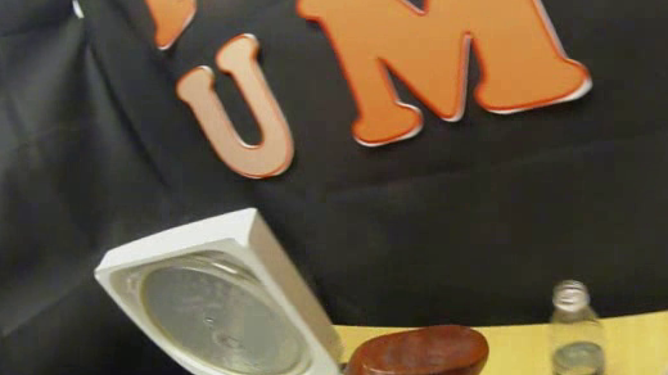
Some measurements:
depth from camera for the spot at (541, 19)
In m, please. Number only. 0.435
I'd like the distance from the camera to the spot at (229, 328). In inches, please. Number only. 15.6
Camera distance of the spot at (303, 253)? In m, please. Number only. 0.860
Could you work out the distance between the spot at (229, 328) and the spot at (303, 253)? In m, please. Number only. 0.467
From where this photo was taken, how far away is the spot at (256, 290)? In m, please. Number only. 0.334
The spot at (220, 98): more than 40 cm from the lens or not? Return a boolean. True
